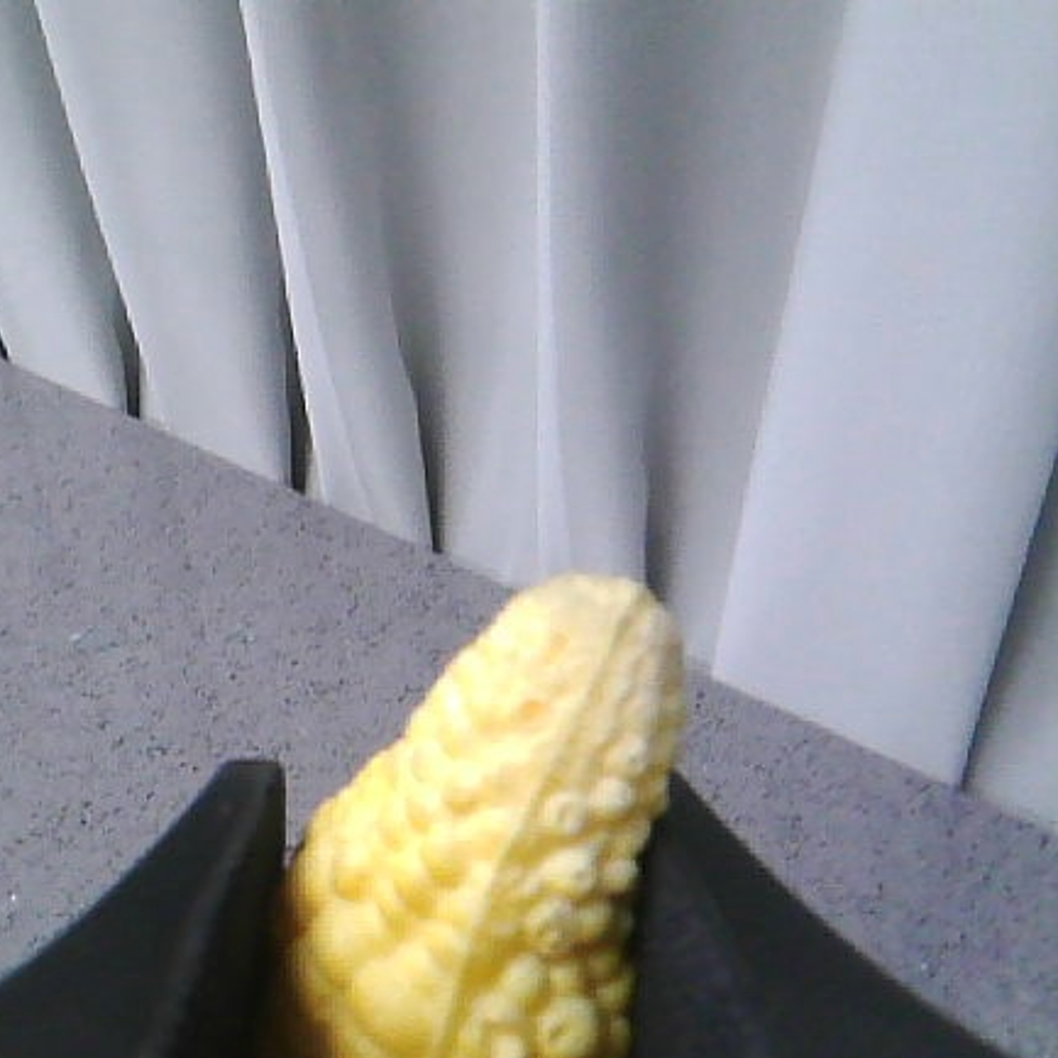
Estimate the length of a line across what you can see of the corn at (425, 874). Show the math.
Real size ≈ 2.9 cm
Endpoints: (298, 854), (629, 907)
Size in the image = √((629 − 298)² + (907 − 854)²) = 335 px
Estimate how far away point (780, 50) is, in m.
0.354
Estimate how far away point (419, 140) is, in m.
0.468
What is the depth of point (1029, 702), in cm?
42.0
